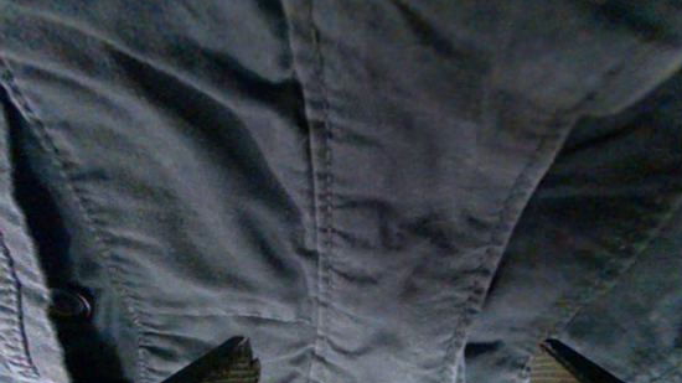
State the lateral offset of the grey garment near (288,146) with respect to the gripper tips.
2.0 cm to the left
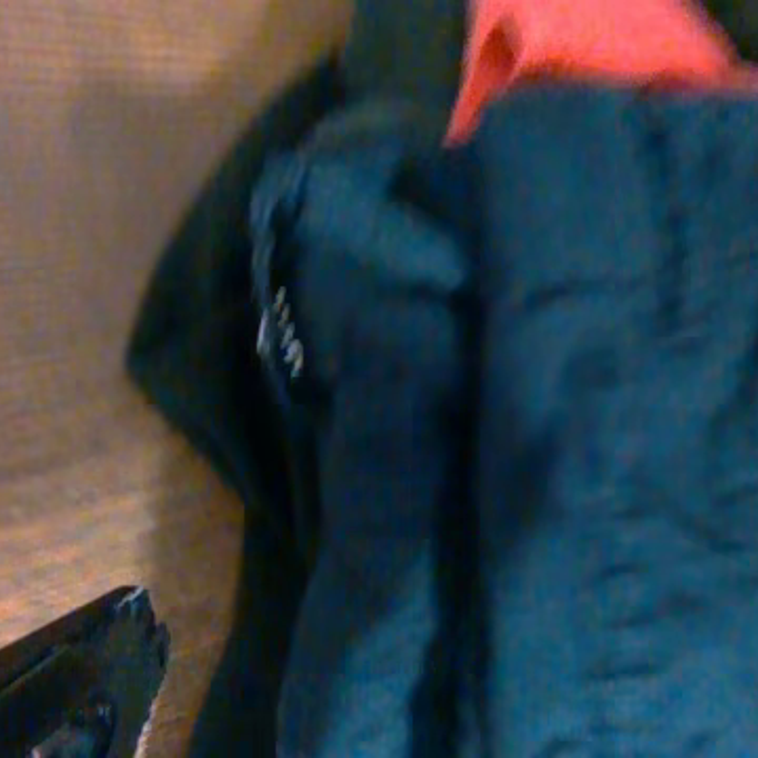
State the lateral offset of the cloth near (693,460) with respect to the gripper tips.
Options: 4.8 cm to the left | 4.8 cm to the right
4.8 cm to the right
